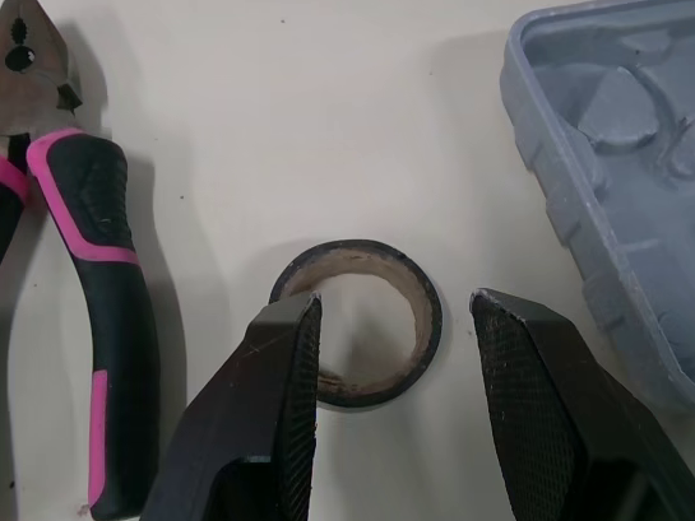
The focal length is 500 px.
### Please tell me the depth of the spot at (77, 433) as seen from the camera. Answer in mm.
115

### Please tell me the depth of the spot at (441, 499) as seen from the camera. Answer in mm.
110

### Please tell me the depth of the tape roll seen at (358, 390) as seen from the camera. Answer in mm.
120

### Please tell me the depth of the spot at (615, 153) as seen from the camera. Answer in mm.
142

